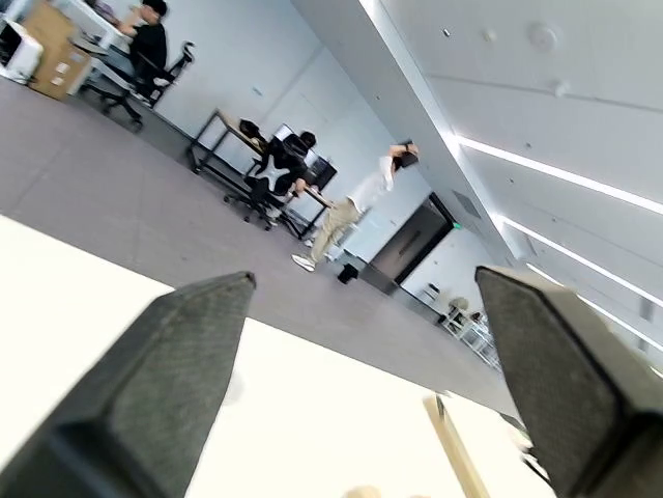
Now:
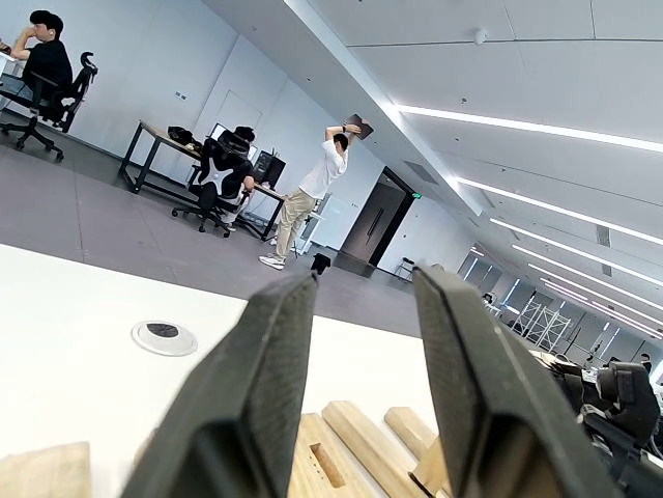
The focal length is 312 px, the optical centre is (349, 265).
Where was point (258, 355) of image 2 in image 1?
on the gripper
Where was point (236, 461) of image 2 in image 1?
on the gripper
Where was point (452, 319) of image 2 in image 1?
on the gripper
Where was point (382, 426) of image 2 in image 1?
out of view
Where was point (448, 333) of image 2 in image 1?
on the gripper
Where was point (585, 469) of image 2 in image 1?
on the gripper
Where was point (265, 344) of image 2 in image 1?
on the gripper
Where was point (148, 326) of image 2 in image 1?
hidden
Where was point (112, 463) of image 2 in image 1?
out of view
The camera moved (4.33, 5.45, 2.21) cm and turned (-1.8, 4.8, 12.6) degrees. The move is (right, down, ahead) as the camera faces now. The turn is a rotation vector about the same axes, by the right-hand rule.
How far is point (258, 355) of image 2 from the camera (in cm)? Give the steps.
Match in image 1: it moves with the camera, so can't triangulate
Depth by eye ≈ 6.0 cm
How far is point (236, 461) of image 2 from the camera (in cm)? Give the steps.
Match in image 1: it moves with the camera, so can't triangulate
Depth by eye ≈ 5.7 cm
